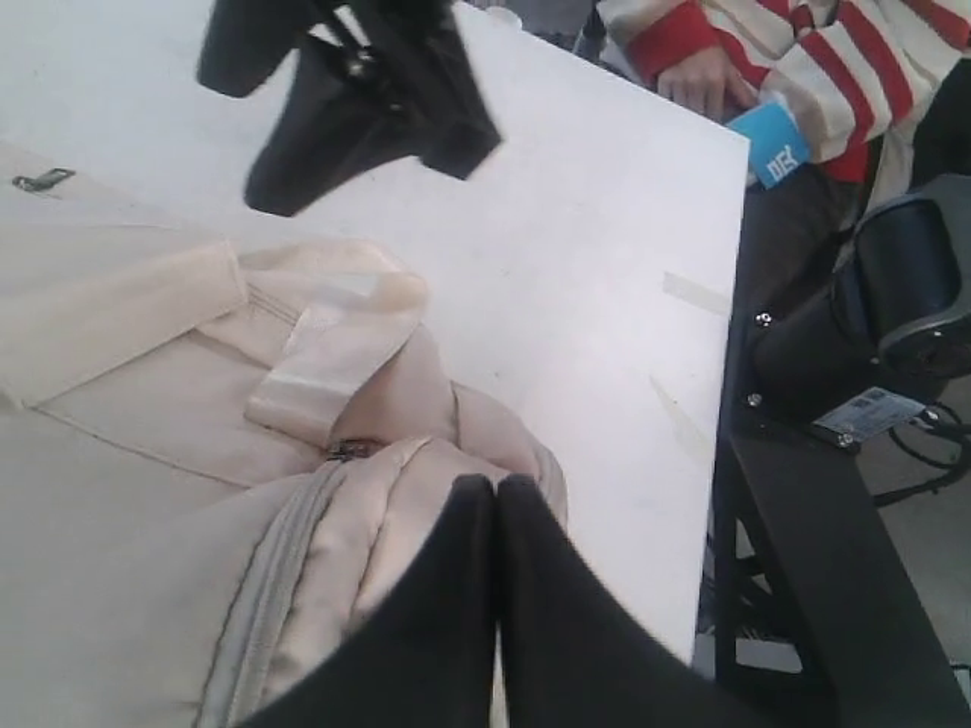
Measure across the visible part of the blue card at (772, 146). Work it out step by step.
True span ≈ 8.2 cm
Edges: (753, 108), (787, 174)
Span in the image = √((787 - 753)² + (174 - 108)²) = 74 px
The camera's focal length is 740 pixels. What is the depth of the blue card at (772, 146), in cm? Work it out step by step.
Distance = focal length · true span / span in the image = 740 · 8.2 / 74 = 82.0 cm
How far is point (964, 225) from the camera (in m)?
0.376
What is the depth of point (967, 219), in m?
0.377
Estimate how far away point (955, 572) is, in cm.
133.8
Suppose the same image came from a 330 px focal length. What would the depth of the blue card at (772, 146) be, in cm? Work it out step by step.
Distance = focal length · true span / span in the image = 330 · 8.2 / 74 = 36.6 cm
